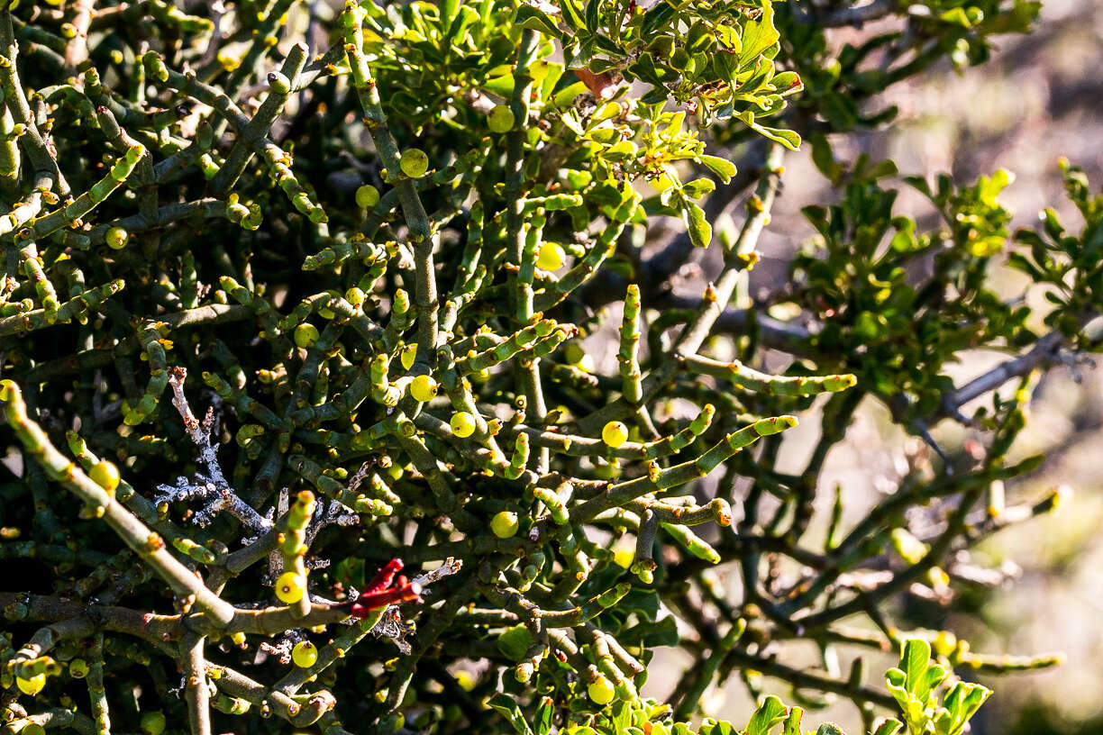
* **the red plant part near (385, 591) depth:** 0.58 metres
